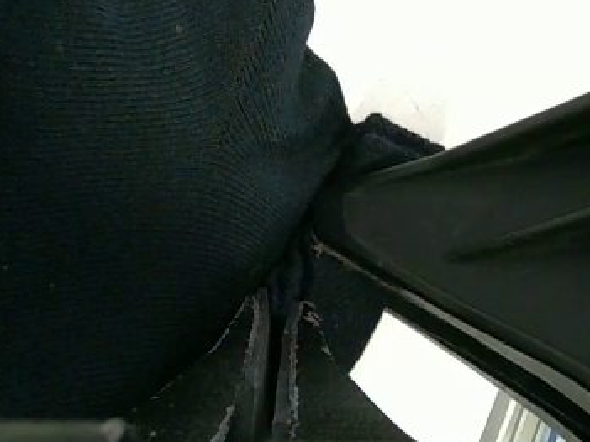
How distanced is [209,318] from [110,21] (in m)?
0.062

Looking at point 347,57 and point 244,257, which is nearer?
point 244,257

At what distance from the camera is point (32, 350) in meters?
0.112

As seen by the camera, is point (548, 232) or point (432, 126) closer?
point (548, 232)

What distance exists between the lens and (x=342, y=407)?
0.282 feet

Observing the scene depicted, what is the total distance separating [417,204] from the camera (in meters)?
0.142

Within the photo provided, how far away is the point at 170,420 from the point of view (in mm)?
80

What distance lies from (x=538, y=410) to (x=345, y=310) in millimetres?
50

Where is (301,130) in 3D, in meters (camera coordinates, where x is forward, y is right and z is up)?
(0.152, 0.002, 0.021)

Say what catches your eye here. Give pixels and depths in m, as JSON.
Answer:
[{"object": "black sock", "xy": [26, 148], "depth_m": 0.107}]

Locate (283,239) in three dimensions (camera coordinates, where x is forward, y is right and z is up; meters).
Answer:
(0.150, -0.003, -0.004)

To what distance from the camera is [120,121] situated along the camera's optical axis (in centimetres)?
11.7

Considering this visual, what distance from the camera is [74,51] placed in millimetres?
110

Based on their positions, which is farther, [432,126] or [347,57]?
[432,126]

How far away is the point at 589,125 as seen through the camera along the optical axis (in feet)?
0.421

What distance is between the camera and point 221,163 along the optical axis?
13.3 centimetres

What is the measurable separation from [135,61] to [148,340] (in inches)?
2.07

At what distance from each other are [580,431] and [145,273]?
0.092m
